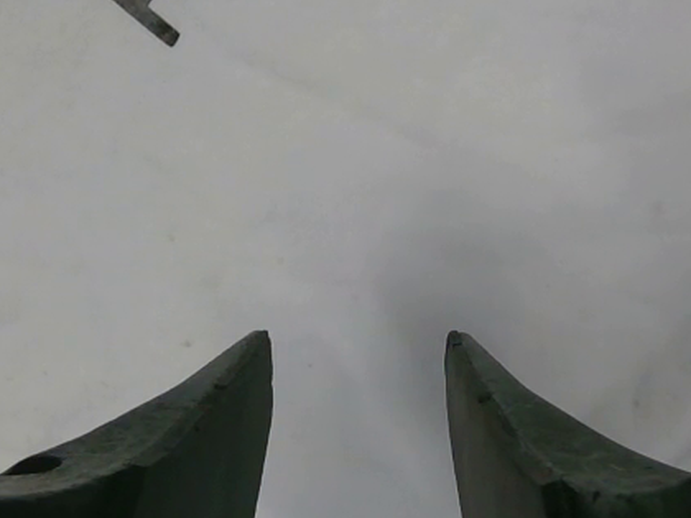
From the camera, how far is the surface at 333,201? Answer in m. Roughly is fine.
0.21 m
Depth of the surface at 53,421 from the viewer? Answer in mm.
233 mm
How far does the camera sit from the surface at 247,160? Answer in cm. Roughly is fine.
21 cm
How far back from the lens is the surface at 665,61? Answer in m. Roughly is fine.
0.20 m
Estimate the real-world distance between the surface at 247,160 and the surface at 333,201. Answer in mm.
30 mm
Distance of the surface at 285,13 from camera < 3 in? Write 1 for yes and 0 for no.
0
